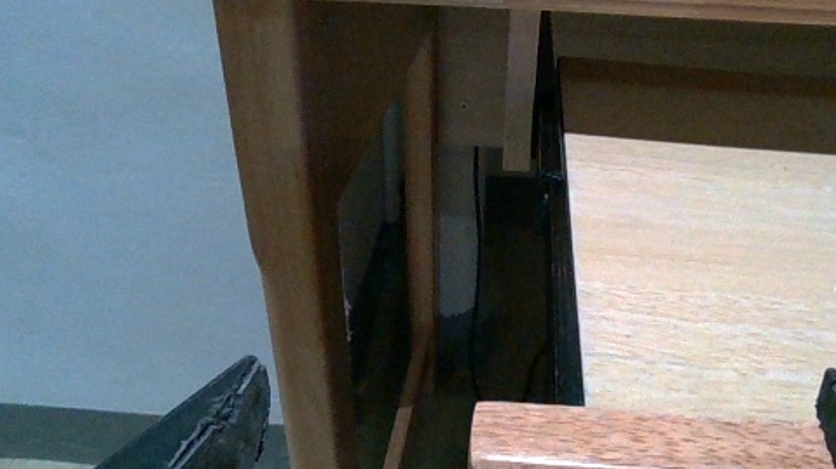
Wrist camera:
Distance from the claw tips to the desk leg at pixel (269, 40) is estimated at 260 mm.
